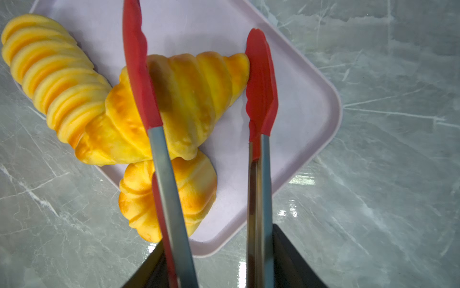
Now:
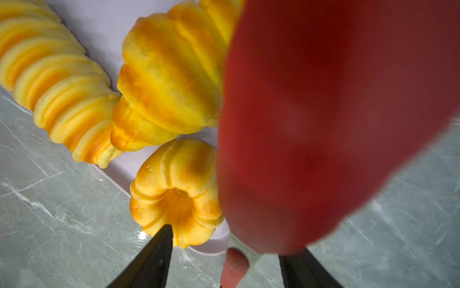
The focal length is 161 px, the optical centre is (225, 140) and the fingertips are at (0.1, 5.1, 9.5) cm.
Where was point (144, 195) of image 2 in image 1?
[129, 189]
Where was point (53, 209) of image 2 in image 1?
[58, 207]
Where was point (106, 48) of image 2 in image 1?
[111, 63]
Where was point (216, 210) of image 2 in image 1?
[195, 205]
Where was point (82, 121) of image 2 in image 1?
[83, 121]
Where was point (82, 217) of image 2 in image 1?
[82, 216]
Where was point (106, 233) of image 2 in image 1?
[102, 233]
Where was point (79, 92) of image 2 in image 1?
[83, 97]
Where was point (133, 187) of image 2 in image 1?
[122, 182]
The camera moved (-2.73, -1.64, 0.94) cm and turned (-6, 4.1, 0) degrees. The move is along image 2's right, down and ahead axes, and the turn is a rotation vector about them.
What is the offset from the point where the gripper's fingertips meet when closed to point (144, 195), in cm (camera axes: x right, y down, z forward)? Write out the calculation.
Same point in image 1: (129, 189)
Lens distortion: small
Corrected for the turn = (129, 189) rotated by (6, -4.1, 0) degrees = (116, 173)
Shift in x = 116 - 144 = -28 px
Pixels from centre = 116 - 225 = -109 px
Depth = (focal length * move right - pixels from centre * move ahead) / shift = (161 * (-2.73) - (-109) * 0.94) / (-28) = (-439.53 - (-102.46)) / (-28) = -337.07 / (-28) = 12.0 cm
Right of the camera ≈ -6.0 cm
Down from the camera ≈ 3.8 cm
From the fingertips = (right, down, depth) - fingertips = (-6.0, 3.8, 12.0) - (0.1, 5.1, 9.5) = (-6.1, -1.3, 2.5) cm
Would closing now pinch that exact spot? no
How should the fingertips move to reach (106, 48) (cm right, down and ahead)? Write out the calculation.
Same point in image 1: (111, 63)
Lens distortion: small
Corrected for the turn = (111, 63) rotated by (6, -4.1, 0) degrees = (85, 36)
Shift in x = 85 - 106 = -21 px
Pixels from centre = 85 - 225 = -140 px
Depth = (focal length * move right - pixels from centre * move ahead) / shift = (161 * (-2.73) - (-140) * 0.94) / (-21) = (-439.53 - (-131.6)) / (-21) = -307.93 / (-21) = 14.7 cm
Right of the camera ≈ -10.8 cm
Down from the camera ≈ -7.9 cm
From the fingertips = (right, down, depth) - fingertips = (-10.8, -7.9, 14.7) - (0.1, 5.1, 9.5) = (-10.9, -13.0, 5.2) cm
Would closing now pinch that exact spot? no
